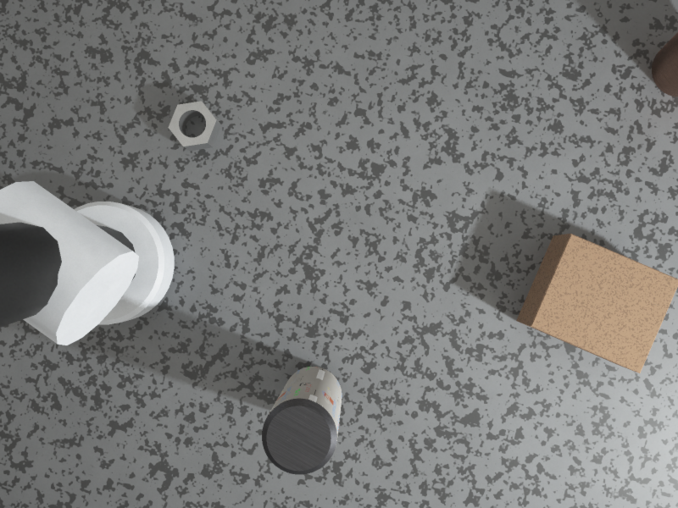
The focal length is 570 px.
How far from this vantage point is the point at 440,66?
533 millimetres

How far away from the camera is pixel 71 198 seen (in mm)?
542

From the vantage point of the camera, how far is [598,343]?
481 millimetres

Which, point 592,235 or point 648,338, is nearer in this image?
point 648,338

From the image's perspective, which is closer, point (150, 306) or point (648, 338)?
point (648, 338)

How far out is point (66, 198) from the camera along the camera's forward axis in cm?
54.2

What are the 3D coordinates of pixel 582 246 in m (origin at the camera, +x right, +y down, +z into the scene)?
(0.204, -0.006, 0.482)

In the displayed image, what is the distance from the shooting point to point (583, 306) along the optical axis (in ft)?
1.580

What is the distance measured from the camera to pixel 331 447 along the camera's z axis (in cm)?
39.9

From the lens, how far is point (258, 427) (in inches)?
21.00

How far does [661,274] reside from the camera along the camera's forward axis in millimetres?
480

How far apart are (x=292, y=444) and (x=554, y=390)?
26.2cm

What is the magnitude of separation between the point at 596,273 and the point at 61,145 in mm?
496

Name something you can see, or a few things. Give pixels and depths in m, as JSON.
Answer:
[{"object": "can", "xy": [303, 422], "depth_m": 0.398}, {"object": "box", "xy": [598, 300], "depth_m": 0.481}, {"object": "nut", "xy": [185, 117], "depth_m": 0.528}]

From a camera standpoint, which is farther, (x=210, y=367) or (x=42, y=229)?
(x=210, y=367)

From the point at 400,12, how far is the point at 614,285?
31.0 cm

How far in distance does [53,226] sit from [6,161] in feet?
0.674

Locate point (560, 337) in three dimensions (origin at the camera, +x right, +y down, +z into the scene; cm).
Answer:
(18.6, 7.0, 48.2)
